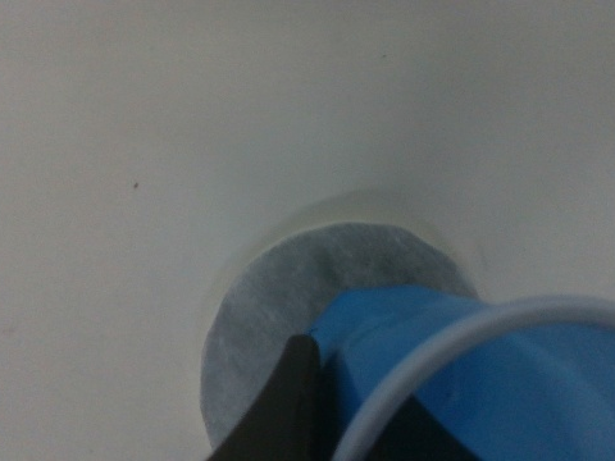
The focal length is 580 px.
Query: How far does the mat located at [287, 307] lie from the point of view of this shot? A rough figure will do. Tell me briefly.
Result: Around 0.18 m.
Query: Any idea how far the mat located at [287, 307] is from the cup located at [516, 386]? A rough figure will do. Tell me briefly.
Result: Approximately 0.08 m.
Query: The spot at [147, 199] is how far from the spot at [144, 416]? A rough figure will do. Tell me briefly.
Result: Straight line: 0.06 m.
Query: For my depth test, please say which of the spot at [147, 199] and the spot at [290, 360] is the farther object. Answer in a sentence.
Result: I'd go with the spot at [147, 199].
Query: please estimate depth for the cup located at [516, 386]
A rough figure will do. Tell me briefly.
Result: 0.18 m.
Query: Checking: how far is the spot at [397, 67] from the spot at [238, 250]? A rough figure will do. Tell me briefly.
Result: Estimated: 0.08 m.
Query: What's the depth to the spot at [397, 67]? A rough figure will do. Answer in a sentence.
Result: The spot at [397, 67] sits about 0.18 m away.
